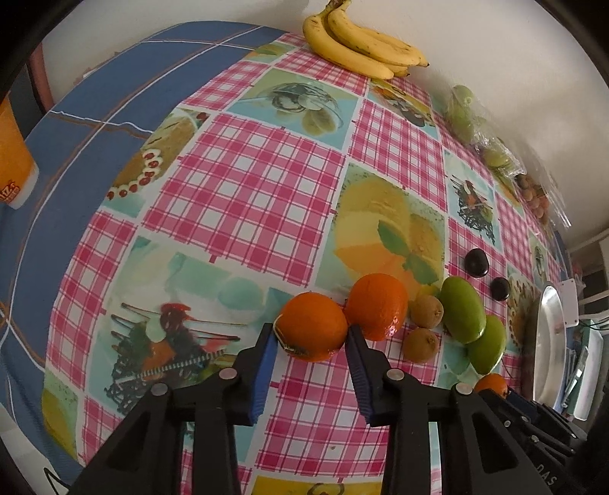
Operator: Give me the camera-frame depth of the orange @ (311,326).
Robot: 10.0 centimetres
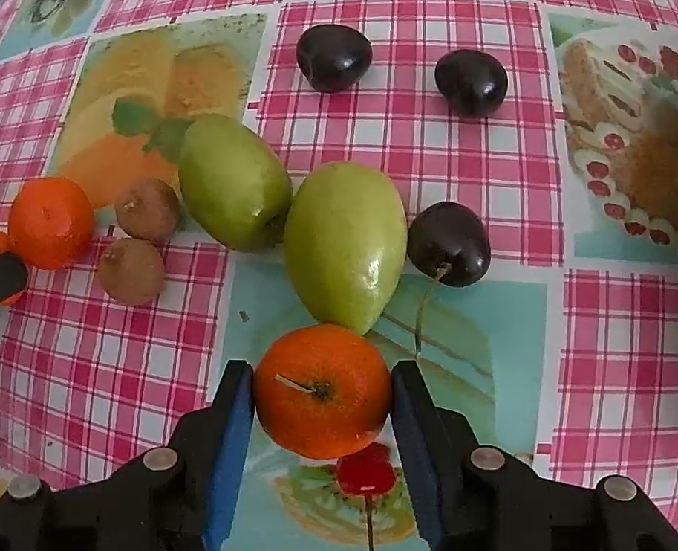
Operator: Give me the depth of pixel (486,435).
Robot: 13.7 centimetres
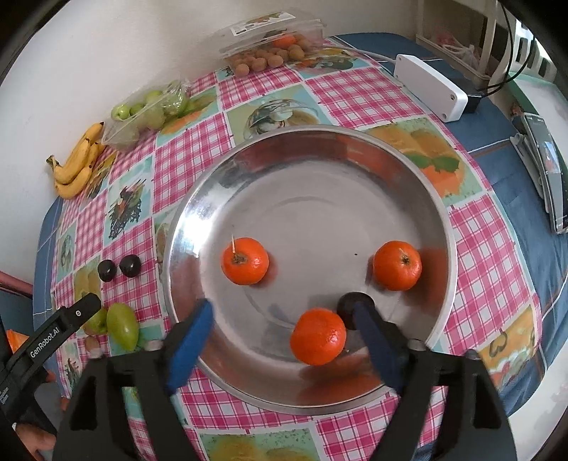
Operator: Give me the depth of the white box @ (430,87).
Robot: 17.0 centimetres
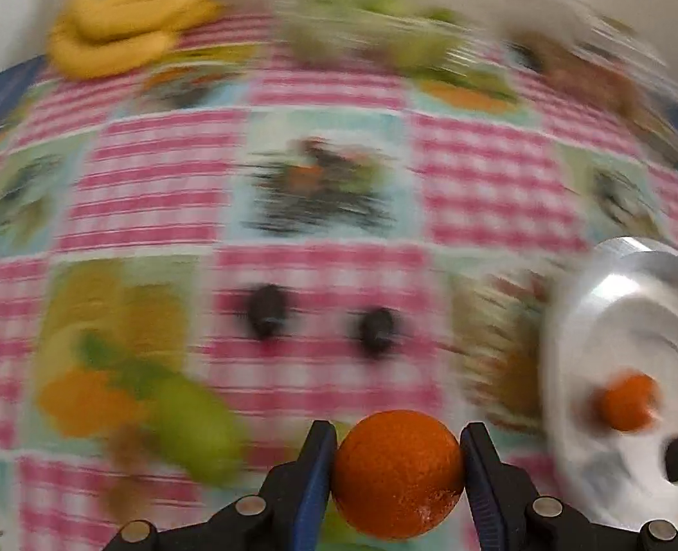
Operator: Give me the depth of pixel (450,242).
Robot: 22.8 centimetres
